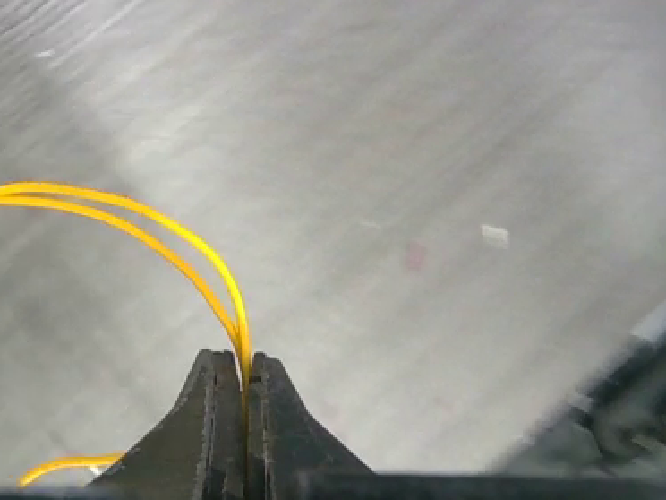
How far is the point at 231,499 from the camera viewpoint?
0.248ft

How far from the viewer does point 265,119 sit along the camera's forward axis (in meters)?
0.20

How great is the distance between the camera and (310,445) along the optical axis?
0.299 feet

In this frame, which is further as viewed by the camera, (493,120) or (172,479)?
(493,120)

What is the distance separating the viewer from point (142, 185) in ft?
0.62

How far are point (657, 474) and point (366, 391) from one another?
176 millimetres

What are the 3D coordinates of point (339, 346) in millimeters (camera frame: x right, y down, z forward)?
(2, 33, 240)

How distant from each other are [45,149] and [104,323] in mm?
52

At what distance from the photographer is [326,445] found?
9.1cm

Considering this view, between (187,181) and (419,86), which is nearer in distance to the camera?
(187,181)

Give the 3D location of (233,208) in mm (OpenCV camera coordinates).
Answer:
(-29, -12, 205)

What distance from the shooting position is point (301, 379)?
0.776 ft

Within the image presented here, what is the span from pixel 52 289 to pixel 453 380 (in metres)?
0.15

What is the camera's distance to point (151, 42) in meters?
0.18

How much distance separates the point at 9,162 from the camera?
6.70 inches

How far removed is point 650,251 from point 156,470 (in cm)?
27.3

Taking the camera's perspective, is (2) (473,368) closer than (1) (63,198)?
No

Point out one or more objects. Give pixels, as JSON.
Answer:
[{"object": "thin yellow-orange cable", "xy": [11, 198]}]
